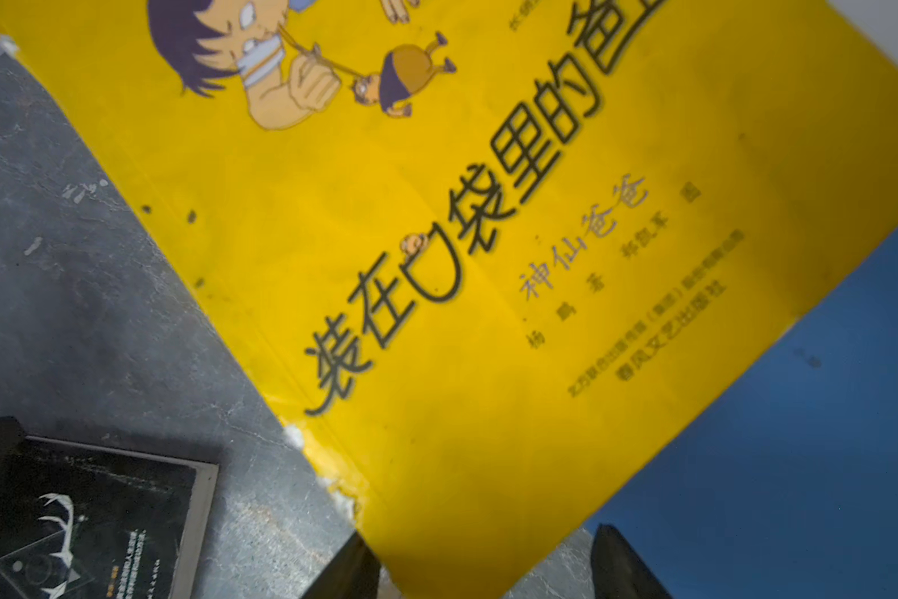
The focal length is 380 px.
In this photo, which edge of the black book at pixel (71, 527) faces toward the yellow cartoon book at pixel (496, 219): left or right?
right
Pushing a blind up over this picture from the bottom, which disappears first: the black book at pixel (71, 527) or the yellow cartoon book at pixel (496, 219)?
the black book
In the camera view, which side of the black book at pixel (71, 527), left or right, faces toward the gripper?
right
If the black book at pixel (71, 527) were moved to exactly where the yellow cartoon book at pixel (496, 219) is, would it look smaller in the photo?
no
